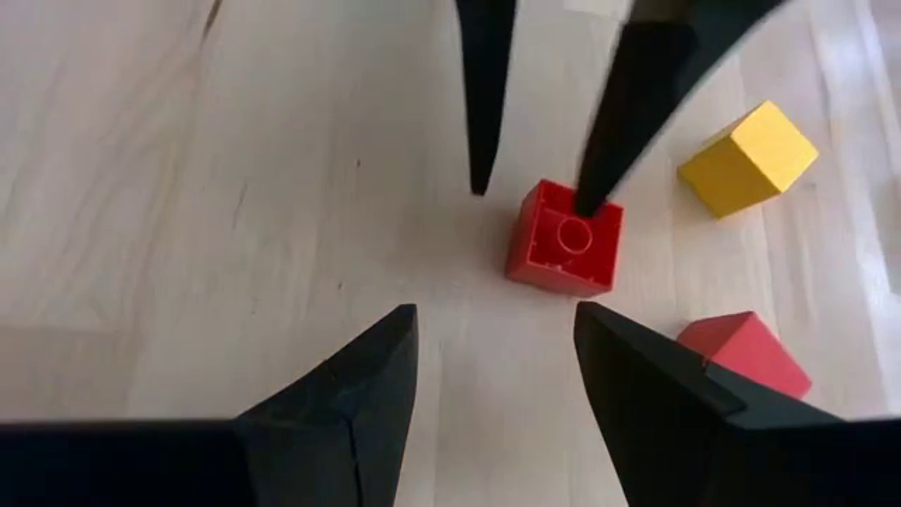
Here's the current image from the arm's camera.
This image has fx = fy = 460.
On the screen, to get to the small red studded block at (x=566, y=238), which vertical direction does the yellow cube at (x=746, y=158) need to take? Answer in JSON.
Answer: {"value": "down"}
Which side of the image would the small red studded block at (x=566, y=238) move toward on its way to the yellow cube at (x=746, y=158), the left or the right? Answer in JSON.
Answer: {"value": "right"}
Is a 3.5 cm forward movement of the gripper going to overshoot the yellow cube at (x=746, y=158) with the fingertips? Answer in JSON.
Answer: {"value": false}
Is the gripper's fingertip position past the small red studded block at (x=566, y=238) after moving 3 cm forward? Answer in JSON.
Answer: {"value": false}
